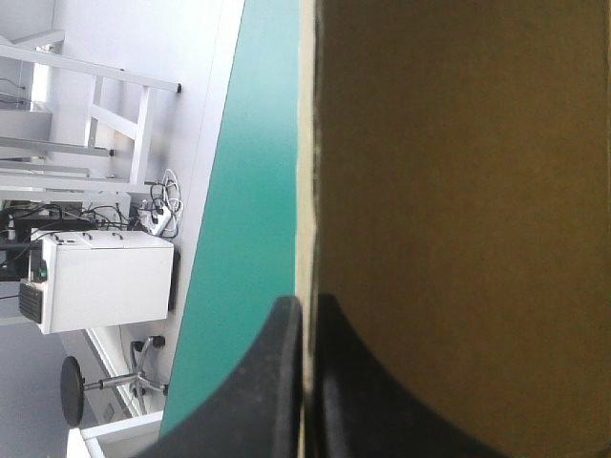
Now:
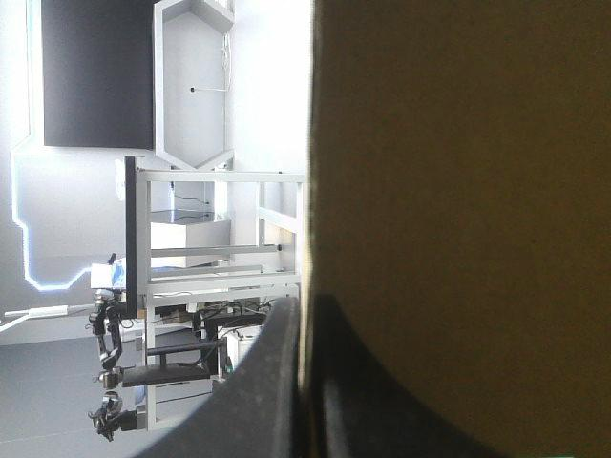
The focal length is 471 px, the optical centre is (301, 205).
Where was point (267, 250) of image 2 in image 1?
[97, 153]
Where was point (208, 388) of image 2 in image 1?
[14, 291]
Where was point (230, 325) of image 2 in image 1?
[47, 228]
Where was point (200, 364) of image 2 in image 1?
[5, 266]
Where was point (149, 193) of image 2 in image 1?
out of view
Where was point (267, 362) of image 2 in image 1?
on the gripper
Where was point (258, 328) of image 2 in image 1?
[81, 235]
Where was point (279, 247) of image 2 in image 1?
[111, 152]
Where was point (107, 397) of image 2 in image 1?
out of view
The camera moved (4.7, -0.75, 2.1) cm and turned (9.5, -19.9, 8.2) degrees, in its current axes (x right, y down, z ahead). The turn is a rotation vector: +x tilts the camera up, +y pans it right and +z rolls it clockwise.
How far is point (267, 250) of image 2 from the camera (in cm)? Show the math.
In image 1: (97, 153)
Lens distortion: small
Corrected for the turn = (97, 153) rotated by (-9.5, 19.9, -8.2) degrees = (273, 249)
Parallax in x = 273 - 267 = 6 px, too small to triangulate
Estimated depth ~ 343.9 cm
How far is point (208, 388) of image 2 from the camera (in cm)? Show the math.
In image 1: (14, 291)
Lens distortion: small
Corrected for the turn = (14, 291) rotated by (-9.5, 19.9, -8.2) degrees = (216, 385)
Parallax in x = 216 - 208 = 8 px, too small to triangulate
Estimated depth ~ 284.0 cm
